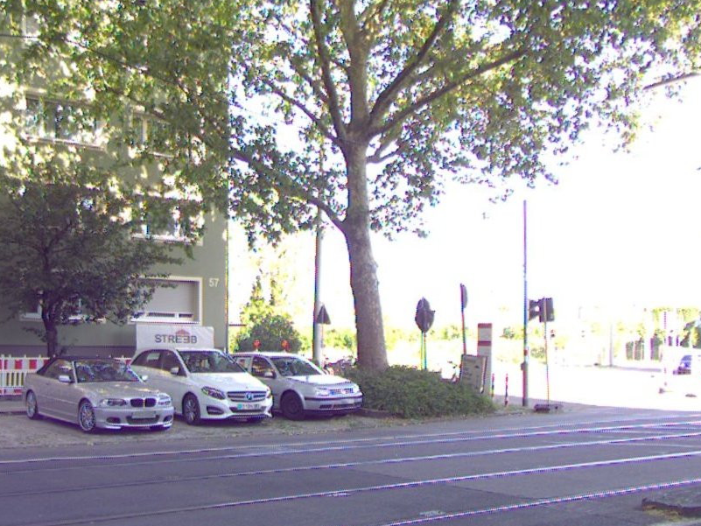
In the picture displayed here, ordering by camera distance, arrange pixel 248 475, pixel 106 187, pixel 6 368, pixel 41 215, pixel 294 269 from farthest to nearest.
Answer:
pixel 294 269
pixel 106 187
pixel 41 215
pixel 6 368
pixel 248 475

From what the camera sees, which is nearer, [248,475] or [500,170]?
[248,475]

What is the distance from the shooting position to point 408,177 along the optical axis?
27725 mm

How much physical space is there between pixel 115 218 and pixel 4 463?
20.9 m

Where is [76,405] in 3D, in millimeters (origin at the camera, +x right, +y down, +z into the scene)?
(-5067, 2521, 15317)

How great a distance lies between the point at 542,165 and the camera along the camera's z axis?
28141 mm

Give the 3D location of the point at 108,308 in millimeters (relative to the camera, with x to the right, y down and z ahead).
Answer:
(-8410, 1469, 29182)

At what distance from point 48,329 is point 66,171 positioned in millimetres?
5105

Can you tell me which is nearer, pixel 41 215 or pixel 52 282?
pixel 52 282

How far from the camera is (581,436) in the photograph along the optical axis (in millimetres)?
14700

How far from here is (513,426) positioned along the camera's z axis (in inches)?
624

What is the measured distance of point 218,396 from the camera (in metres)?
17.0

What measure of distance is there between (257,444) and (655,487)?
5.44m

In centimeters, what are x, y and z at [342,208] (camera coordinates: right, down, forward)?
(-27, -137, 2358)

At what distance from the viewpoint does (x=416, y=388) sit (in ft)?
68.3

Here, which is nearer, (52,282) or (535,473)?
(535,473)

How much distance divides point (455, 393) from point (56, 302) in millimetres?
11615

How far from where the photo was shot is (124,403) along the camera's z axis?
15030mm

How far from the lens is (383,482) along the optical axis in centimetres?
904

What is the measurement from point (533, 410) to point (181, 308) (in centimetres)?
1548

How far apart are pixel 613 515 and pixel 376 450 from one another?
4.67 meters

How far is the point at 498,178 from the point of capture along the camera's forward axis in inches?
1251

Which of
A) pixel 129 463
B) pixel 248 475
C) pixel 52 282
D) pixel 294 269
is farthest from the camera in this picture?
pixel 294 269
